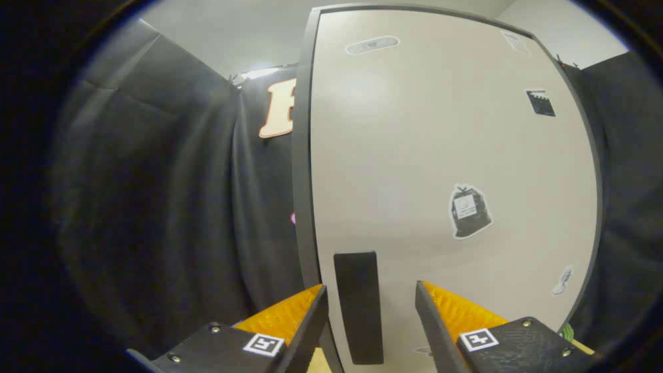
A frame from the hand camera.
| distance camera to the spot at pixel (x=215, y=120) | 79.7 centimetres |
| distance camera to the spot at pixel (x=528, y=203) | 14.2 centimetres |
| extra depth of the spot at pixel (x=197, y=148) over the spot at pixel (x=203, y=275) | 10.3 centimetres |
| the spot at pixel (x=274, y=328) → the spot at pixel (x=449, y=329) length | 8.3 centimetres |
